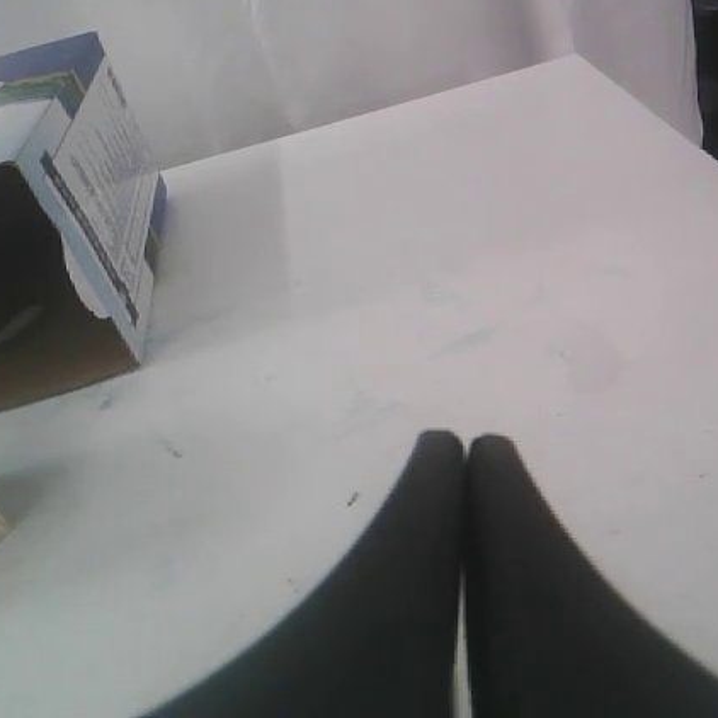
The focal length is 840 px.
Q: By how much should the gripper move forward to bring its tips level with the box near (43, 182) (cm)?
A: approximately 31.1 cm
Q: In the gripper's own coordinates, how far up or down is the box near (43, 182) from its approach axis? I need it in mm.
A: 32 mm down
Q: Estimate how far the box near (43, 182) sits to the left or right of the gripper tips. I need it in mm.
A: 206 mm left
